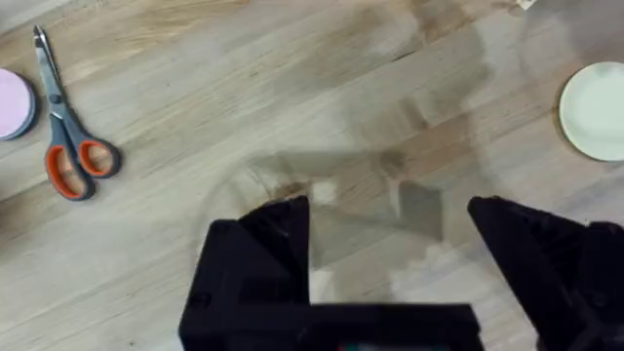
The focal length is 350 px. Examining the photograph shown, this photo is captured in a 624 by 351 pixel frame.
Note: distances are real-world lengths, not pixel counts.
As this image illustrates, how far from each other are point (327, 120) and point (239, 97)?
106 millimetres

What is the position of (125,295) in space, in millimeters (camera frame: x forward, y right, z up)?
(406, -210, -134)

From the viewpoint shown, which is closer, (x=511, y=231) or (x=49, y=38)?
(x=511, y=231)

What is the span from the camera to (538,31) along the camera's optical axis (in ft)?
1.37

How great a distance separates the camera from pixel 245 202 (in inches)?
16.17

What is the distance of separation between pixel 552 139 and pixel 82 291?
22.42 inches

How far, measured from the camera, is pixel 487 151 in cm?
41.2

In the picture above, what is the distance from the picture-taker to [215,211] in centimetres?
41.0

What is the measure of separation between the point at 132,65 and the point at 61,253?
23.3 centimetres

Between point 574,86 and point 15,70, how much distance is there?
65.2 centimetres

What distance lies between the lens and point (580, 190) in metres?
0.41

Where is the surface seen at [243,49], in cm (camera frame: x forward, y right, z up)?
(41.9, -7.8, 15.3)

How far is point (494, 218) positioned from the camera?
0.15 metres

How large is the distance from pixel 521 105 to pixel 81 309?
1.835 ft

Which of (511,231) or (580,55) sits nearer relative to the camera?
(511,231)

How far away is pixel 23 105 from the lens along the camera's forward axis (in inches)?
15.83

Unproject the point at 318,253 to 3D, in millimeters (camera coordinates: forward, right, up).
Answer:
(407, 10, -86)

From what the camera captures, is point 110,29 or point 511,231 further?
point 110,29

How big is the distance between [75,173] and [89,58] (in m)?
0.14

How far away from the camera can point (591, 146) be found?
40.8 centimetres

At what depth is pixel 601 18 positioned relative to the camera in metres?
0.42
